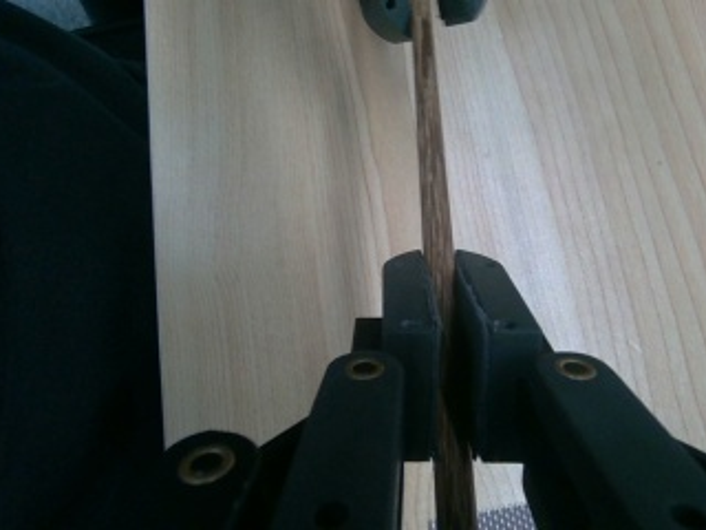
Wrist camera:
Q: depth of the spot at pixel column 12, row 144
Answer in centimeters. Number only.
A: 20.9
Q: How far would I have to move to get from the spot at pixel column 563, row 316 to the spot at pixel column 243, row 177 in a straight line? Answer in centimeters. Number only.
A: 13.4
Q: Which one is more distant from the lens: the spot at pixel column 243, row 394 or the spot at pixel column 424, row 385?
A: spot at pixel column 243, row 394
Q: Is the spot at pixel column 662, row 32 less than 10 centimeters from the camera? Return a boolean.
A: False
